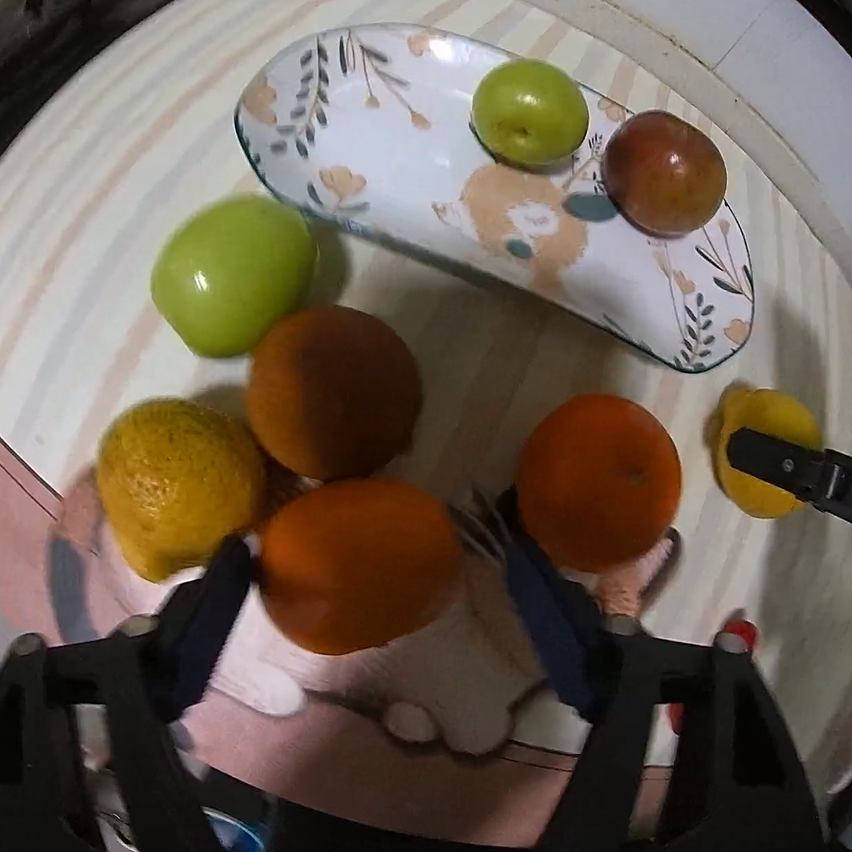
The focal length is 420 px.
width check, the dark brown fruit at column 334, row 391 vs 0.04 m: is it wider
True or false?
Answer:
True.
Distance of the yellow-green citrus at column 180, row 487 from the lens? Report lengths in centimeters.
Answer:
10.4
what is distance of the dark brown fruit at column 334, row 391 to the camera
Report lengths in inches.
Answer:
4.4
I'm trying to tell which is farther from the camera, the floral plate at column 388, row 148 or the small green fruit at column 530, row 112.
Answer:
floral plate
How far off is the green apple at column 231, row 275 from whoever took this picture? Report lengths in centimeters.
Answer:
11.3
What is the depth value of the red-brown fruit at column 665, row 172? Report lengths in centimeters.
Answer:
12.3
